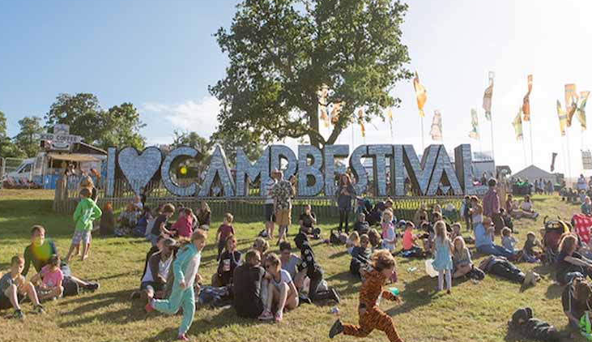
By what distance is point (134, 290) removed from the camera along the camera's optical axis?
8116 millimetres

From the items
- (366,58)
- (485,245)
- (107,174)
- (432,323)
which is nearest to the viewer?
(432,323)

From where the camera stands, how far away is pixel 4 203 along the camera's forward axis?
2060cm

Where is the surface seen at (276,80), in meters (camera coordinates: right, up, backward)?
(-1.30, 6.07, -27.29)

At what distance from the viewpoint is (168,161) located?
20938 mm

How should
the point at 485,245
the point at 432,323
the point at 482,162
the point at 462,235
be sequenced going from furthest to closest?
the point at 482,162 > the point at 462,235 > the point at 485,245 > the point at 432,323

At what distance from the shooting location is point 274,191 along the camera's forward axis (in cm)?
1282

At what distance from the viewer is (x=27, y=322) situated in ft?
20.7

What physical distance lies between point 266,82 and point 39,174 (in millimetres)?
21206

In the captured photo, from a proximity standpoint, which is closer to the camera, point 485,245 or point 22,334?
point 22,334

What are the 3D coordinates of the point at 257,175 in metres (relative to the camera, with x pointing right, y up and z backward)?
(-2.05, -0.24, -21.47)

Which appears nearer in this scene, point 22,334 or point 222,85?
point 22,334

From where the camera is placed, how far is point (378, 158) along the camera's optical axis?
865 inches

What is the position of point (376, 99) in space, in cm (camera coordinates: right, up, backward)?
(551, 487, -2751)

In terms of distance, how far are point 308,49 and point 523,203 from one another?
15664mm

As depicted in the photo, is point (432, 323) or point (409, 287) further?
point (409, 287)

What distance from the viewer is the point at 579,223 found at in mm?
12735

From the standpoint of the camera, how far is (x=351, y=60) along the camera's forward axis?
2680 centimetres

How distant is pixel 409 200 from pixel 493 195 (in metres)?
6.99

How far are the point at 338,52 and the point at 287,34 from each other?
11.5 ft

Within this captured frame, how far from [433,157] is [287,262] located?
16.3 m

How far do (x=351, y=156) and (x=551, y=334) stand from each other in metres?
16.3

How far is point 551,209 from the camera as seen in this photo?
24.4m
